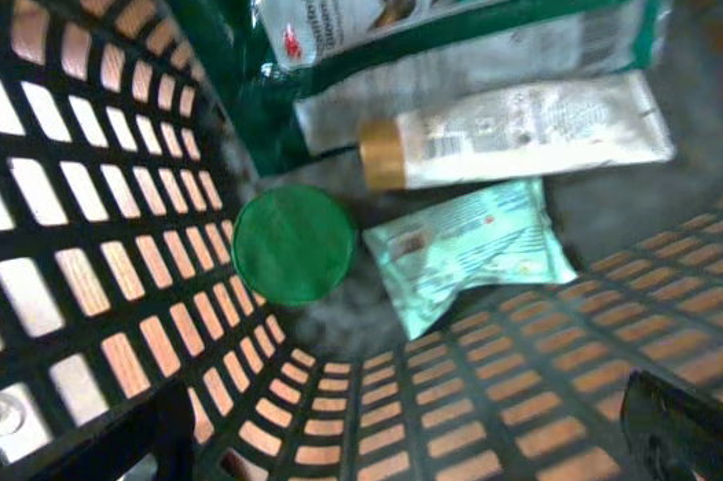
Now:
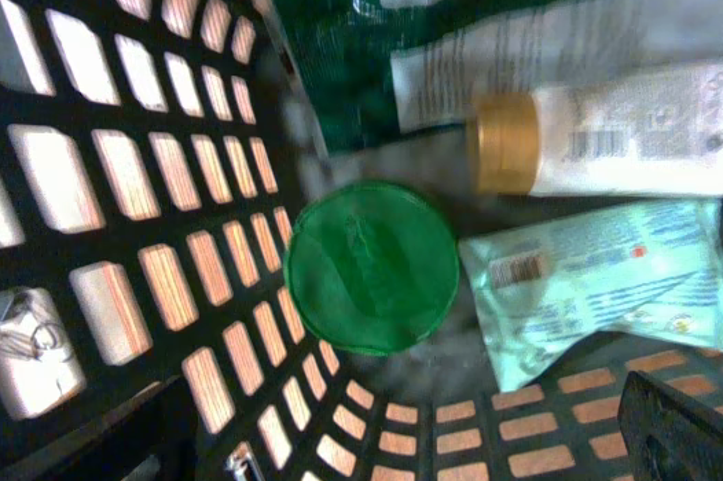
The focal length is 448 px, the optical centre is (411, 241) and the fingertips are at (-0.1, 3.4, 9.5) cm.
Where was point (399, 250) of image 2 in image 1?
[309, 227]
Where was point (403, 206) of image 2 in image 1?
[311, 199]
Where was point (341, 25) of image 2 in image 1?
[255, 84]
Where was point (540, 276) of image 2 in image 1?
[423, 246]
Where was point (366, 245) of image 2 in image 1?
[286, 227]
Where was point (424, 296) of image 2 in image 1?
[330, 256]
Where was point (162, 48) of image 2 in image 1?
[134, 112]
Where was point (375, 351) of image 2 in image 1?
[300, 301]
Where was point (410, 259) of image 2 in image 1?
[316, 231]
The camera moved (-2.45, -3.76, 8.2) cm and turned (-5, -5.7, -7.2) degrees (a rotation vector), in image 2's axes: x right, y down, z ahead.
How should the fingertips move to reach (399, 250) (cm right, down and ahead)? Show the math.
Same point in image 1: (309, 227)
Lens distortion: small
With the camera's turn undone = (309, 227) rotated by (5, 5.7, 7.2) degrees = (359, 178)
Shift in y = 178 − 250 = -72 px
Pixels from centre = 178 − 241 = -63 px
Depth = (focal length × move down − pixels from centre × move ahead) ÷ shift = (448 × (-3.76) − (-63) × 8.2) ÷ (-72) = (-1684.48 − (-516.6)) ÷ (-72) = -1167.88 ÷ (-72) = 16.2 cm
Right of the camera = (x − centre x) × depth ÷ focal length = (399 − 411) × 16.2 ÷ 448 = -0.4 cm
Down from the camera = (y − centre y) × depth ÷ focal length = (250 − 241) × 16.2 ÷ 448 = 0.3 cm
Offset = (right, down, depth) − fingertips = (-0.4, 0.3, 16.2) − (-0.1, 3.4, 9.5) = (-0.3, -3.1, 6.7) cm
Is that point where the fingertips would close? no
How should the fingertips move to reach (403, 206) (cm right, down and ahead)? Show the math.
Same point in image 1: (311, 199)
Lens distortion: small
With the camera's turn undone = (311, 199) rotated by (5, 5.7, 7.2) degrees = (364, 151)
Shift in y = 151 − 206 = -55 px
Pixels from centre = 151 − 241 = -90 px
Depth = (focal length × move down − pixels from centre × move ahead) ÷ shift = (448 × (-3.76) − (-90) × 8.2) ÷ (-55) = (-1684.48 − (-738)) ÷ (-55) = -946.48 ÷ (-55) = 17.2 cm
Right of the camera = (x − centre x) × depth ÷ focal length = (403 − 411) × 17.2 ÷ 448 = -0.3 cm
Down from the camera = (y − centre y) × depth ÷ focal length = (206 − 241) × 17.2 ÷ 448 = -1.3 cm
Offset = (right, down, depth) − fingertips = (-0.3, -1.3, 17.2) − (-0.1, 3.4, 9.5) = (-0.2, -4.7, 7.7) cm
Is that point where the fingertips would close? no
